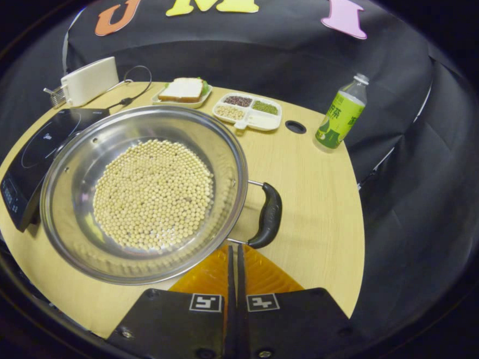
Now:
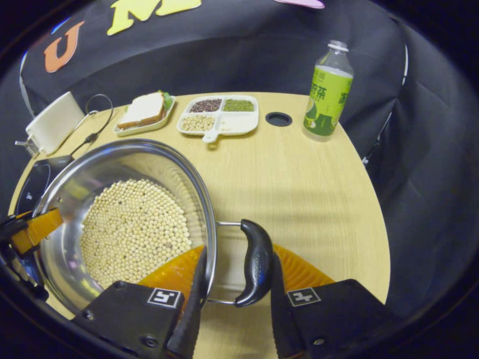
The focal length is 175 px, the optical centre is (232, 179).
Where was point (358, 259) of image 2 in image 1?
[339, 246]
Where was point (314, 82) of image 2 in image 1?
[333, 103]
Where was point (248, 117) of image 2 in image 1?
[272, 118]
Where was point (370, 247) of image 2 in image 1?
[350, 239]
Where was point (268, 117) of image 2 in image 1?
[287, 123]
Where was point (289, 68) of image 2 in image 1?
[313, 87]
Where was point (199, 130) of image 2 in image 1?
[231, 118]
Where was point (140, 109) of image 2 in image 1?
[181, 88]
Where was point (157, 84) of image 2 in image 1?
[195, 72]
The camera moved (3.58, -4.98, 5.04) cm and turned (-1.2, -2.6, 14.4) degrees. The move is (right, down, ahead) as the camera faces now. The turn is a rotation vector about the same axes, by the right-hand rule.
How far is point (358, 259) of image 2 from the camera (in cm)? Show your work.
Same point in image 1: (339, 246)
Lens distortion: too large to triangulate
Estimated depth: about 15.6 cm
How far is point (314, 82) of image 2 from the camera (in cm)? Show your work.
Same point in image 1: (333, 103)
Lens distortion: too large to triangulate
Estimated depth: about 20.4 cm
